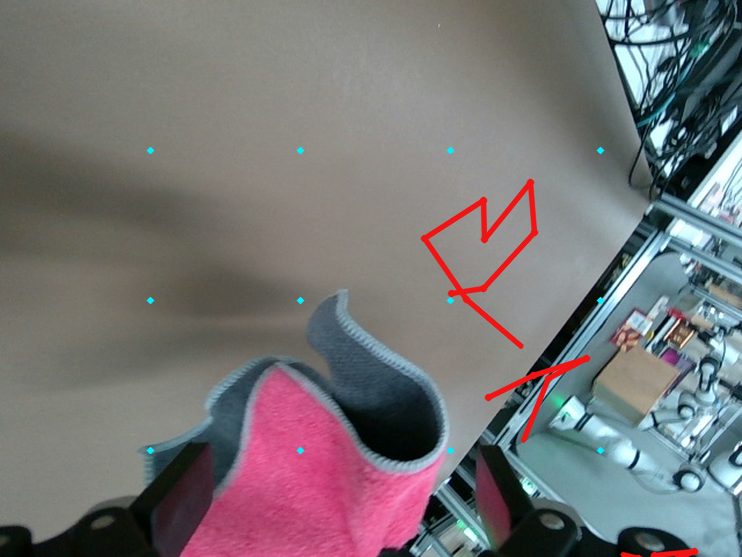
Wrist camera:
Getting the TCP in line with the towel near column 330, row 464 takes 0.010 m to the left and 0.024 m down.
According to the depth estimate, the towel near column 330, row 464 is 0.205 m from the camera.
